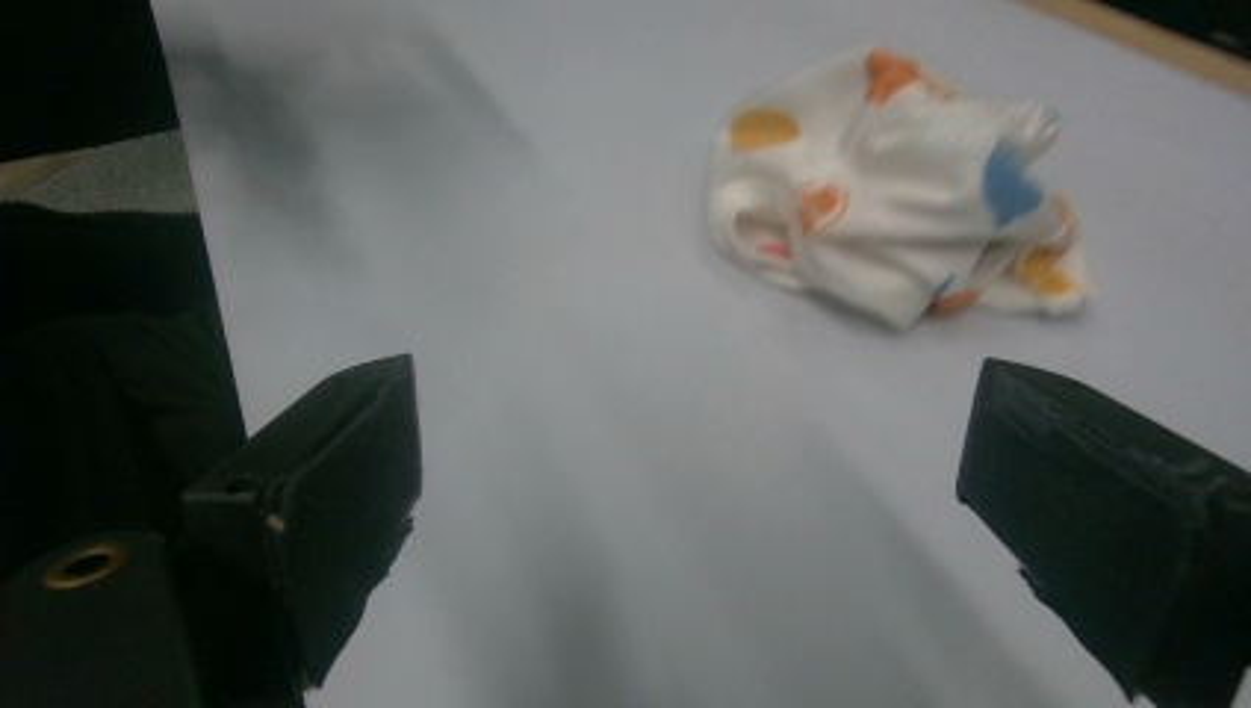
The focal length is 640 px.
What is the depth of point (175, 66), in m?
0.366
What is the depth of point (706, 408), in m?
0.212
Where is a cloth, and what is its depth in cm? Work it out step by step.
Location: (880, 207)
Endpoints: (712, 205), (1030, 177)
Span in pixels = √((1030 − 712)² + (205 − 177)²) = 319 px
Real span ≈ 10.6 cm
Distance = focal length × real span / span in pixels = 640 × 10.6 / 319 = 21.3 cm
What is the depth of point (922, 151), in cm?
20.5
